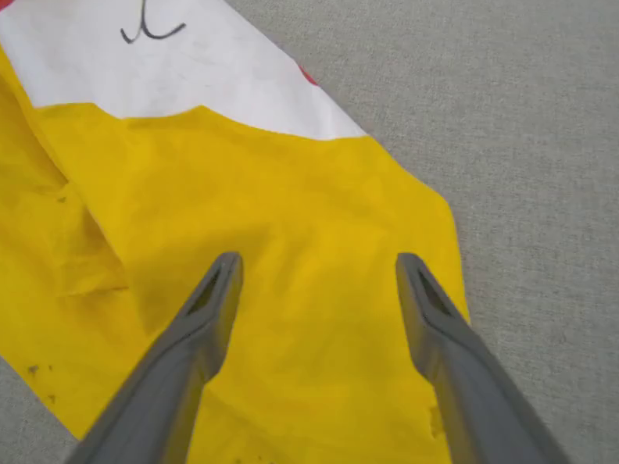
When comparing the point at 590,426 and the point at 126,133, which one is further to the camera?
the point at 126,133

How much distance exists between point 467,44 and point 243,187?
0.191 metres

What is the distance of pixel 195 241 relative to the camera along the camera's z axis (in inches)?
6.70

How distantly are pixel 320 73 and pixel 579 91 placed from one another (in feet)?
0.540

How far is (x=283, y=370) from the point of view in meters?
0.160

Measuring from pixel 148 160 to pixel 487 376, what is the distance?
0.162m

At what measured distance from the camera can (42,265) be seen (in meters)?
0.185

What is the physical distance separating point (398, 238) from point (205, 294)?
0.105 metres

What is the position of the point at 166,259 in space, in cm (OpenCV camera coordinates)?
(-6.1, 1.2, 16.5)

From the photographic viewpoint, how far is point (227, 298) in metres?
0.096

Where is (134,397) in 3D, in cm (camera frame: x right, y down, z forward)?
(-3.0, 2.8, 6.7)

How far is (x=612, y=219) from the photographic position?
0.186m

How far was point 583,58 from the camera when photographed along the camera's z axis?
0.814ft

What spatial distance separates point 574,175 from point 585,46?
0.413ft

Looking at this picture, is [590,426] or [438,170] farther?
[438,170]

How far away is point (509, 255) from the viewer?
181mm

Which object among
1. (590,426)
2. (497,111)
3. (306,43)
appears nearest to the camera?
(590,426)

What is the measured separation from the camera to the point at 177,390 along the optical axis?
7.1 cm

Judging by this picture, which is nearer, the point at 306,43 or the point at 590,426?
the point at 590,426

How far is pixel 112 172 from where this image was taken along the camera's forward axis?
176 mm

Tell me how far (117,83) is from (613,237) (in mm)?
255

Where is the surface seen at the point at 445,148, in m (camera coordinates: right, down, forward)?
(0.076, -0.046, 0.210)

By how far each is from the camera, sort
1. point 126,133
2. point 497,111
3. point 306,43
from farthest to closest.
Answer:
point 306,43
point 497,111
point 126,133
